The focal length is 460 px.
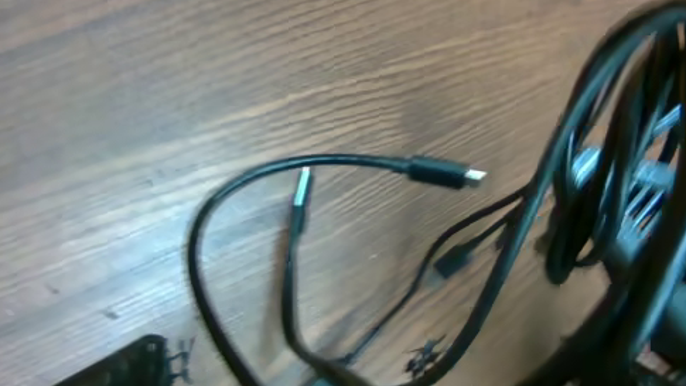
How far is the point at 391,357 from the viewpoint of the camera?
0.33m

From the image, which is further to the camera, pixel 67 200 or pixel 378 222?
pixel 378 222

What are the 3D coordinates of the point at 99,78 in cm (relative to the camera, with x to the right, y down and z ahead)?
(-16.6, -7.8, 33.0)

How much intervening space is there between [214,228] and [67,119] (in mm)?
118

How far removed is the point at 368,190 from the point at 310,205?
0.05m

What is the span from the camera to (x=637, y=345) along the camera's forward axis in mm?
75

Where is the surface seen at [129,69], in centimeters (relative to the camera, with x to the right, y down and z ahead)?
(-14.9, -8.6, 33.7)

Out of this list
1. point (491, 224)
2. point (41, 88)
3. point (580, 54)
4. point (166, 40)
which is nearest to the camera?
point (41, 88)

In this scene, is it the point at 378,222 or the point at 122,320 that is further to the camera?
the point at 378,222

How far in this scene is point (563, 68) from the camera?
0.47 m

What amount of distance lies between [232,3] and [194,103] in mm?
93

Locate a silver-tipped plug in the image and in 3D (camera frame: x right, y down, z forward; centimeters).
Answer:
(457, 176), at (9.9, -1.5, 39.1)

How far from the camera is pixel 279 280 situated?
1.071 feet

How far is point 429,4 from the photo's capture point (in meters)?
0.43

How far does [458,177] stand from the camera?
0.39 m

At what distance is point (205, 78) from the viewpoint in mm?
351

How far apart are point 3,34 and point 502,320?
1.355ft

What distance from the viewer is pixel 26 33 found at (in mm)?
324
